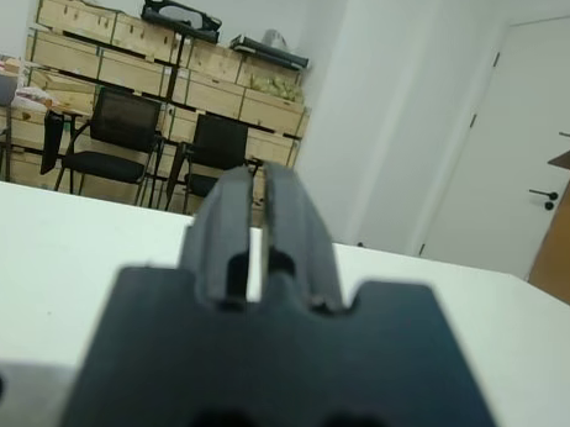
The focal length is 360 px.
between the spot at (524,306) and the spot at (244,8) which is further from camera That's the spot at (244,8).
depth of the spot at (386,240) About 305 cm from the camera.
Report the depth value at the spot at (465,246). Close to 266 cm.
